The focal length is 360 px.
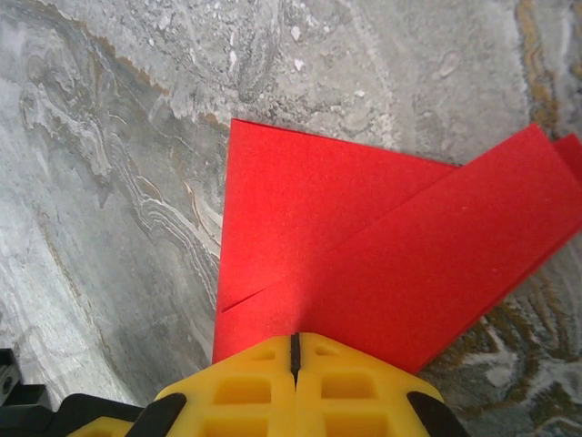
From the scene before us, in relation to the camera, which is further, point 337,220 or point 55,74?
point 55,74

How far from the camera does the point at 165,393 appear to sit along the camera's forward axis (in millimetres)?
64

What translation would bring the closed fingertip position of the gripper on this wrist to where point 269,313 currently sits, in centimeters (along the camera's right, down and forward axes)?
(-0.7, -0.9, 0.4)

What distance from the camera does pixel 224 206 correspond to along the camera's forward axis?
105mm

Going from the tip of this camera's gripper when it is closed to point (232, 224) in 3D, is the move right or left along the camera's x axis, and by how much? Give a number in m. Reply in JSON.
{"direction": "left", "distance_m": 0.018}

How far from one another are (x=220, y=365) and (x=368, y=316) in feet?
0.110

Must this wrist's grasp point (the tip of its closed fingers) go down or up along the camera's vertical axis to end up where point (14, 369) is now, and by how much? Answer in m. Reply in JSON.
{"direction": "down", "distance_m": 0.024}

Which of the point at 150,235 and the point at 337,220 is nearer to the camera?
the point at 337,220

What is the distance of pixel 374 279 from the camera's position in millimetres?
76

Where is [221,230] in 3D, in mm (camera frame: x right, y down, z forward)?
(-22, 4, 109)

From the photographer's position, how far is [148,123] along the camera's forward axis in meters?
0.123

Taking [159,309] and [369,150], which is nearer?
[369,150]

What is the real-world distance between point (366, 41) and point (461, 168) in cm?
3.2

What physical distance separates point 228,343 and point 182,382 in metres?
0.044

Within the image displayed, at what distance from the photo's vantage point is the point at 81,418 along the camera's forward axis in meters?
0.119

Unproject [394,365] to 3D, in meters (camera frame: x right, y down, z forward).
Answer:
(0.022, 0.032, 0.077)

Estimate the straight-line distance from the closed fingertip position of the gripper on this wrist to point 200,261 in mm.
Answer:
46

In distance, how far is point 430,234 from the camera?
6.8 centimetres

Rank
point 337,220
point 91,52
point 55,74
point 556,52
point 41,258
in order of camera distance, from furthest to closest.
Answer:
point 41,258, point 55,74, point 91,52, point 337,220, point 556,52

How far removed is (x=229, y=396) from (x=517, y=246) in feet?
0.199

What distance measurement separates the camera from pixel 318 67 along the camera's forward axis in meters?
0.078

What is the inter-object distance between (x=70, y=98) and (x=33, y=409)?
125 mm

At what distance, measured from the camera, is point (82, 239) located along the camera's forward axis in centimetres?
17.8

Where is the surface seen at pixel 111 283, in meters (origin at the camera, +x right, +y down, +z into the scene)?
(-0.085, 0.030, 0.165)

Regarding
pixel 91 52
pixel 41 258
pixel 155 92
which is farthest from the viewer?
pixel 41 258

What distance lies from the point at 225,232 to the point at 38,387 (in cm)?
11.7

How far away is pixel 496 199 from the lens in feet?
0.197
